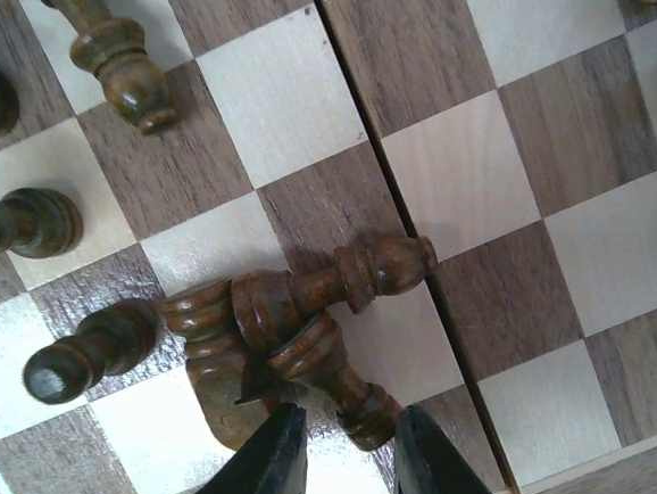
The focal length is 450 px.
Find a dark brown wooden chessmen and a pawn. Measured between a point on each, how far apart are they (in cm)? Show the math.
Dark brown wooden chessmen: pixel (35, 222), depth ≈ 9.0 cm
Pawn: pixel (114, 338), depth ≈ 9.4 cm
Difference in the image plane ≈ 2.8 cm
Depth difference = 9.4 − 9.0 = 0.4 cm
Straight-line distance = √(difference in the image plane² + depth difference²) = √(2.8² + 0.4²) = 2.8 cm
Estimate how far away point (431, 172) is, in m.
0.099
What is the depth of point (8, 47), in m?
0.096
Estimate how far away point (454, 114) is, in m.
0.097
